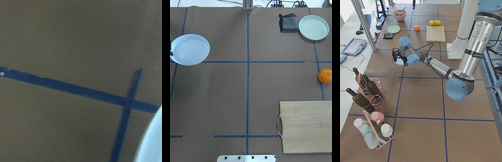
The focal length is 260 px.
From the camera, how far is the spot at pixel (127,147) (cm)?
27.9 cm.

What's the depth of the spot at pixel (48,55) in this frame (cm)?
27.4 cm.

From this vantage point, how far off is the spot at pixel (55,154) (cm)?
27.2 cm.

At what distance from the camera does the spot at pixel (123,85) appear (cm)?
28.1 cm.

Does the spot at pixel (125,42) fall at a range of less than 56 cm from the camera? (yes/no)
Yes.

